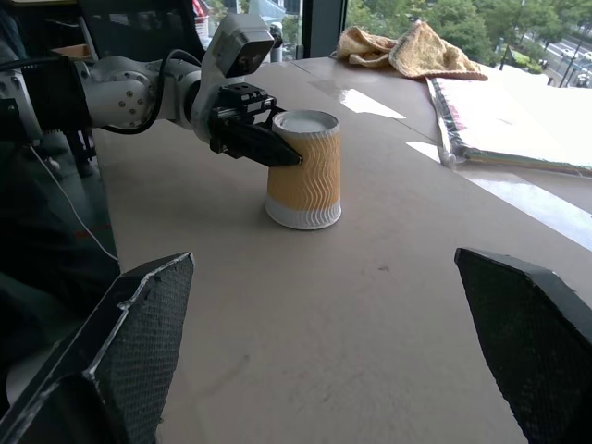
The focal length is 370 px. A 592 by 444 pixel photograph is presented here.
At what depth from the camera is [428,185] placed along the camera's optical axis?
36.7 cm

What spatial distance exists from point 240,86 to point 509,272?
11.32 inches

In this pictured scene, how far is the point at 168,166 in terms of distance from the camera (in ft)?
1.30

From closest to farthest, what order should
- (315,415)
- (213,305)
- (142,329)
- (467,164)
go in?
(142,329) < (315,415) < (213,305) < (467,164)

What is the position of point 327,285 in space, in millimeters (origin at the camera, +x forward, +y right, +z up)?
(261, 26, -45)

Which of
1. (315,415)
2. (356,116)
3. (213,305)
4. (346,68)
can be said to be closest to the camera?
(315,415)

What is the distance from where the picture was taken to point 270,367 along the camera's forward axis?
0.692 feet

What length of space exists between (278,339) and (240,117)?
18.2 centimetres

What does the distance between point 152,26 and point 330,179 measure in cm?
111.9

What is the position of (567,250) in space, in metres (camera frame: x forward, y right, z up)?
(0.288, 0.219, -0.023)

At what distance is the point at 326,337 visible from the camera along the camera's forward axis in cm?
22.8

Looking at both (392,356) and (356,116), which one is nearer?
(392,356)

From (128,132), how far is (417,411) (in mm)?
337

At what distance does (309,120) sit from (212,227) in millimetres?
121

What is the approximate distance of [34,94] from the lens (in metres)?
0.30

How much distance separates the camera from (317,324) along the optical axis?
0.23 m

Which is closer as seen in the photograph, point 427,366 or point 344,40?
point 427,366

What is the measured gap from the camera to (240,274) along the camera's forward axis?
0.27 m

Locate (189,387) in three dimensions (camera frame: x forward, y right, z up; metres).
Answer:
(0.201, -0.056, -0.091)

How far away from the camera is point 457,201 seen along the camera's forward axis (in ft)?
1.13

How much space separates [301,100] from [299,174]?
0.31m

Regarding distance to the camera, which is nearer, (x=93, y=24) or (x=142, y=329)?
(x=142, y=329)

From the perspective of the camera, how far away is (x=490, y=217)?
0.32 m
